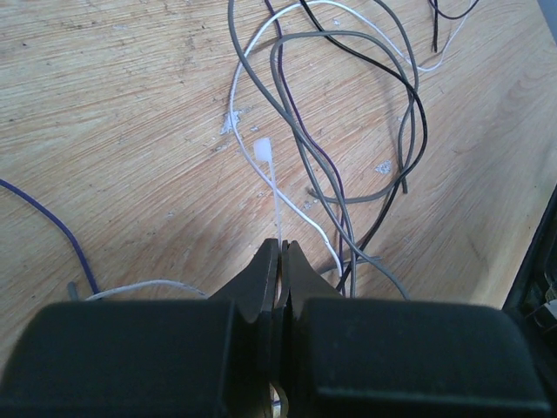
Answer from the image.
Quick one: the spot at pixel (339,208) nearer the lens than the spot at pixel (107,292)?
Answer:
no
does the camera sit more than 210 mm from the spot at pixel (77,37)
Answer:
no
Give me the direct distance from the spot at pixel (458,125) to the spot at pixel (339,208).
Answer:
My estimate is 168 mm.
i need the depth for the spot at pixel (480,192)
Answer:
Roughly 303 mm from the viewpoint.
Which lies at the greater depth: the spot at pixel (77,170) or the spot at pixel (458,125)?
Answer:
That's the spot at pixel (458,125).
